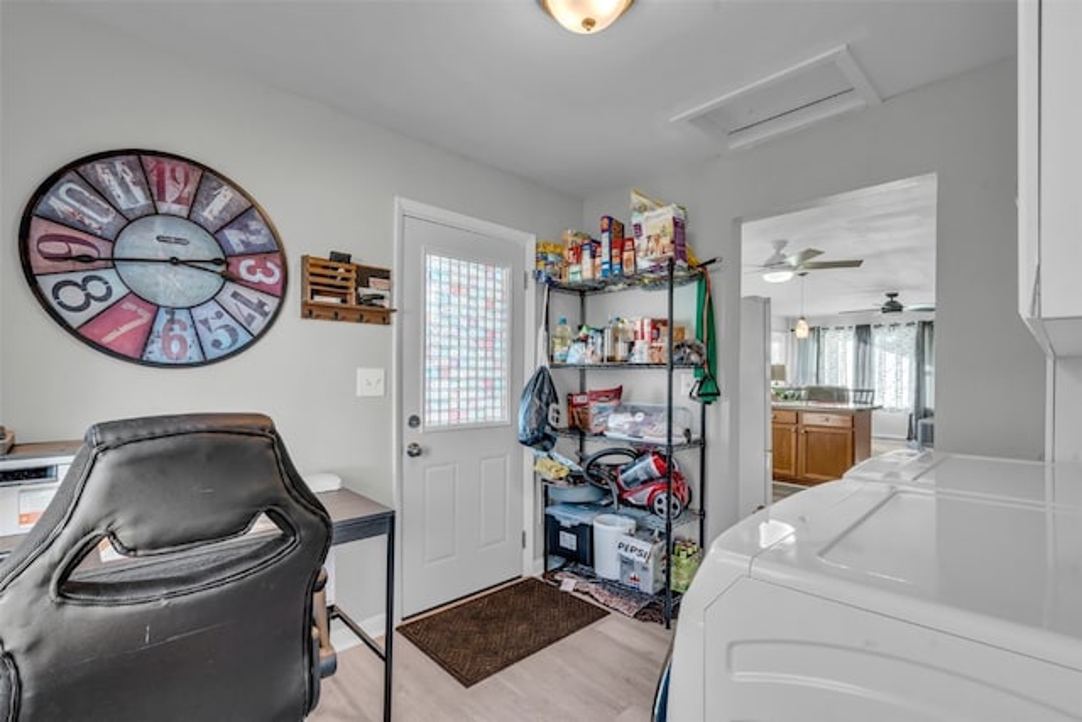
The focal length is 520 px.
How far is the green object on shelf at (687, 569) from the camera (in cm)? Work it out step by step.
Opposite edges: (688, 540), (682, 594)
True span ≈ 28.1 cm
Span in the image = sqrt((688 - 682)^2 + (594 - 540)^2) = 54 px
Depth = focal length * true span / span in the image = 520 * 28.1 / 54 = 270.6 cm
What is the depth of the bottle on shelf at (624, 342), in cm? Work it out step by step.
Opposite edges: (622, 317), (622, 362)
True span ≈ 25.6 cm
Span in the image = 362 - 317 = 45 px
Depth = focal length * true span / span in the image = 520 * 25.6 / 45 = 295.8 cm
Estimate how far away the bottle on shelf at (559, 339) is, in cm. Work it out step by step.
Opposite edges: (561, 316), (561, 363)
True span ≈ 28.5 cm
Span in the image = 363 - 316 = 47 px
Depth = focal length * true span / span in the image = 520 * 28.5 / 47 = 315.3 cm
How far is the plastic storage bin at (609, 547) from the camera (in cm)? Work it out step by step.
Opposite edges: (617, 514), (604, 579)
True span ≈ 36.5 cm
Span in the image = sqrt((617 - 604)^2 + (579 - 514)^2) = 66 px
Depth = focal length * true span / span in the image = 520 * 36.5 / 66 = 287.6 cm
